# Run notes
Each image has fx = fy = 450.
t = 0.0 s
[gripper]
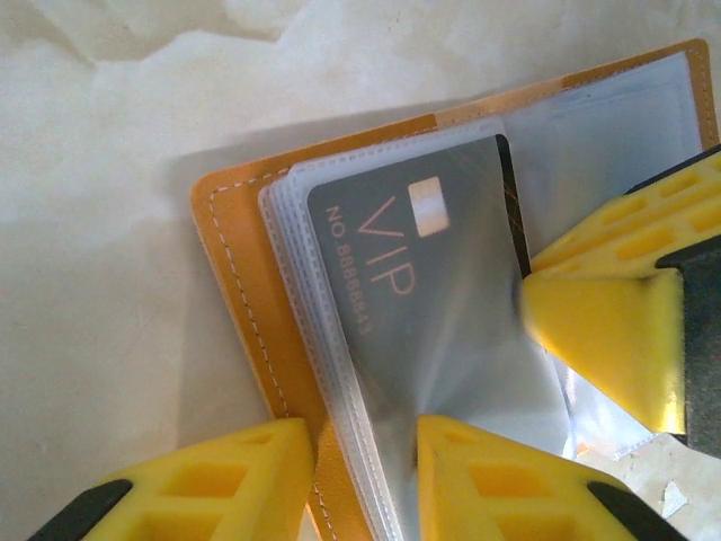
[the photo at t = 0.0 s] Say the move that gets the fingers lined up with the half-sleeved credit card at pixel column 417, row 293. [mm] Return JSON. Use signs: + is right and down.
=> {"right_mm": 12, "down_mm": -29}
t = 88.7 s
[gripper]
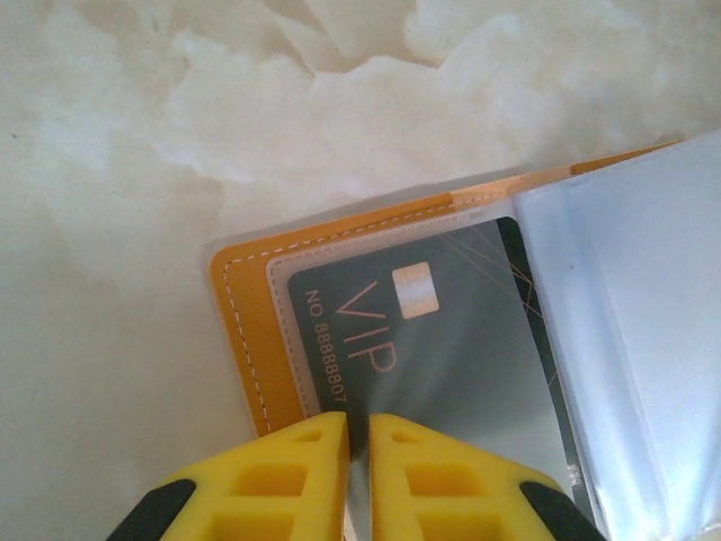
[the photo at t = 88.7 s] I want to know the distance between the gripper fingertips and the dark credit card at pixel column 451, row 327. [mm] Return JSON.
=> {"estimate_mm": 31}
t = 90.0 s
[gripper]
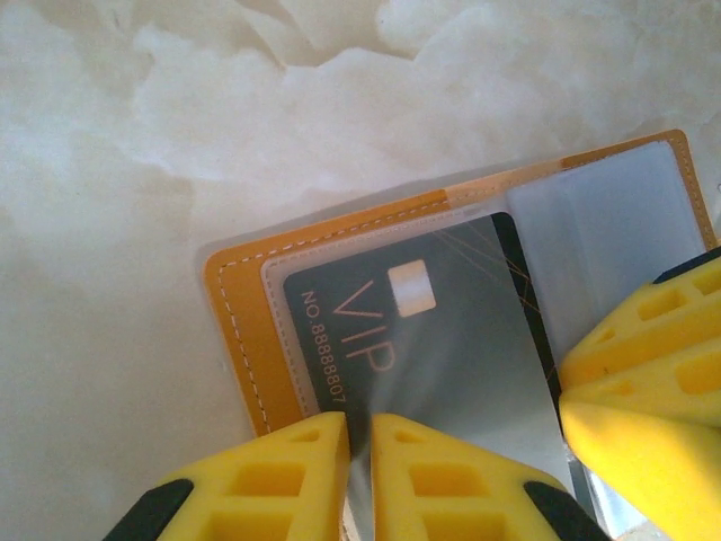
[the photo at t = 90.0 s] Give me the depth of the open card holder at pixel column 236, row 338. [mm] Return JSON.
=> {"estimate_mm": 91}
